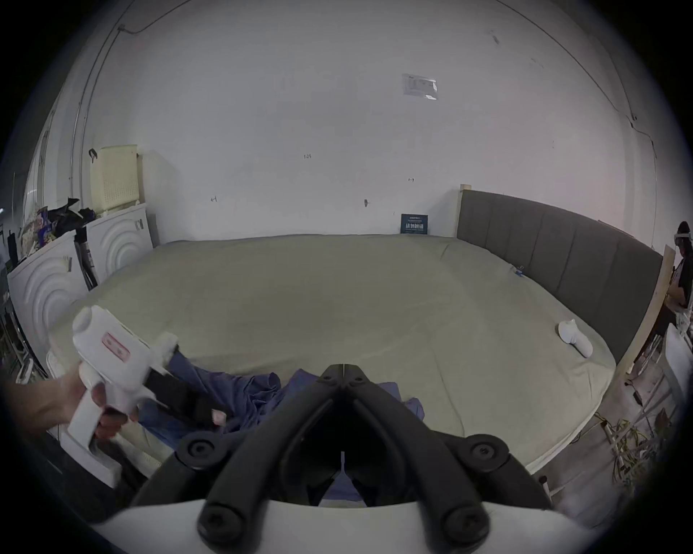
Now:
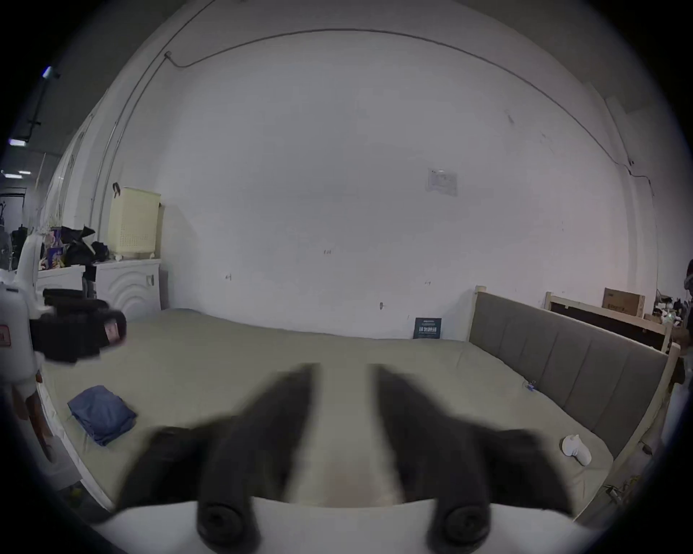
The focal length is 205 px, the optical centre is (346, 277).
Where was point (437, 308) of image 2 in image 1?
[422, 205]
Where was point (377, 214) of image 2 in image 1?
[354, 116]
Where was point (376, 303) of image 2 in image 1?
[359, 202]
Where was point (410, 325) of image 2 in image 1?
[396, 222]
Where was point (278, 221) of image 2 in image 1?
[255, 136]
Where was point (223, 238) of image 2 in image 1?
[204, 164]
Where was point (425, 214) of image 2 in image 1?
[403, 115]
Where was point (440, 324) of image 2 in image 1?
[426, 220]
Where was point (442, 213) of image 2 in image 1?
[421, 114]
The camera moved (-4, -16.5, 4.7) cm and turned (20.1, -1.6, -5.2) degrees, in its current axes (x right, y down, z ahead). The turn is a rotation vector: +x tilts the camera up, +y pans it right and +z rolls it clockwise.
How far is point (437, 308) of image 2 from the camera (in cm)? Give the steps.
Same point in image 1: (422, 205)
Lens distortion: too large to triangulate
Depth by eye: about 118.0 cm
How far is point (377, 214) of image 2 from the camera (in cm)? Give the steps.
Same point in image 1: (354, 116)
Lens distortion: too large to triangulate
Depth by eye: about 114.0 cm
